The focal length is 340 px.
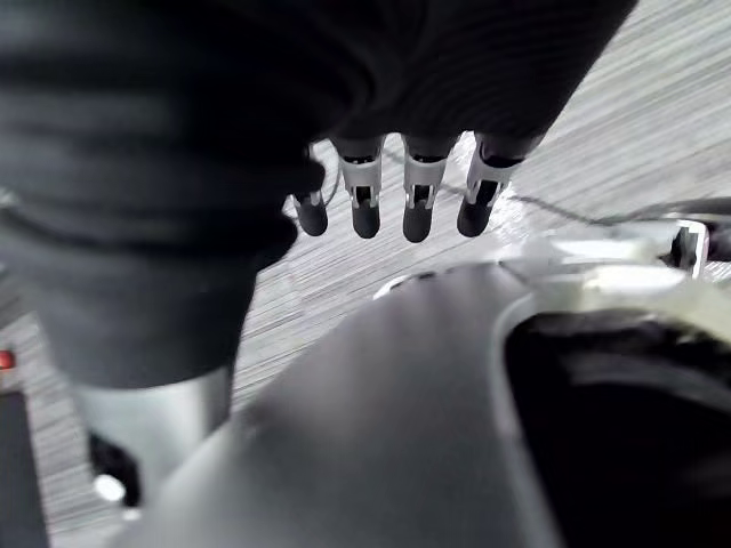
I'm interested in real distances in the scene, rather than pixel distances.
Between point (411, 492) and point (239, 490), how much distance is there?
1.43 inches

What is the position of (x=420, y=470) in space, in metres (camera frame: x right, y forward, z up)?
(0.013, 0.072, -0.038)

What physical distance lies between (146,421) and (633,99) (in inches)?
28.18

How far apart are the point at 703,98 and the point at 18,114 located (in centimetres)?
74.9

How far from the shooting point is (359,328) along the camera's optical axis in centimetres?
11.3

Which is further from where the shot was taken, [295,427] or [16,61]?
[295,427]

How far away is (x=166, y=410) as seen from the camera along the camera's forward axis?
7.9 cm

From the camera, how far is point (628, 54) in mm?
527

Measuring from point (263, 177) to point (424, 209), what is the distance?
129 millimetres

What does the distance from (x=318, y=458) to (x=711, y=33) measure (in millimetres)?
794

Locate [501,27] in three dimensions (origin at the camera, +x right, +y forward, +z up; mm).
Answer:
(24, 56, 43)

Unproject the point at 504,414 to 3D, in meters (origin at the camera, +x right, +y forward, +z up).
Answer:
(0.035, 0.082, -0.030)

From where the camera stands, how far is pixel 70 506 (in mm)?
834

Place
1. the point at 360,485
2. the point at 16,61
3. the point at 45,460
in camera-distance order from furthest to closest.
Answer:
the point at 45,460
the point at 360,485
the point at 16,61

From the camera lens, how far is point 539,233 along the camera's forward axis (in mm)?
557

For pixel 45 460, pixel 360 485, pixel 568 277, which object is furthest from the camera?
pixel 45 460

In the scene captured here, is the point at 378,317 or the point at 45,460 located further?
the point at 45,460

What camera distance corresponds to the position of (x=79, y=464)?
0.833m

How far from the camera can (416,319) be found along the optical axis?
113 mm

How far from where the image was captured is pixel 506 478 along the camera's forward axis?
0.069 metres

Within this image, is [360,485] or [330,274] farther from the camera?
[330,274]

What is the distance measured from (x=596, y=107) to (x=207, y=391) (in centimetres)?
68.1

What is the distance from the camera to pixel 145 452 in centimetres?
8.3
